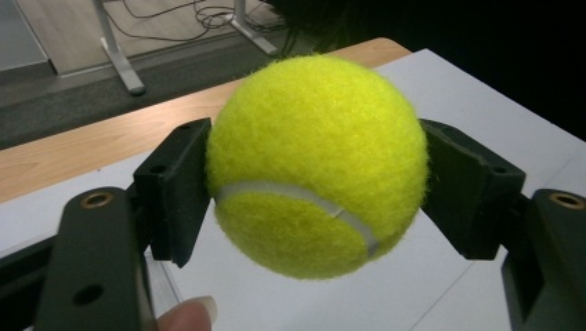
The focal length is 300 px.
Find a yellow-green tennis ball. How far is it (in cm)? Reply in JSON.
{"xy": [318, 148], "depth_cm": 6.0}
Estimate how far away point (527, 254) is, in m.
0.069
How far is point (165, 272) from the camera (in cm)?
24.8
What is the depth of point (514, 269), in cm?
7.1
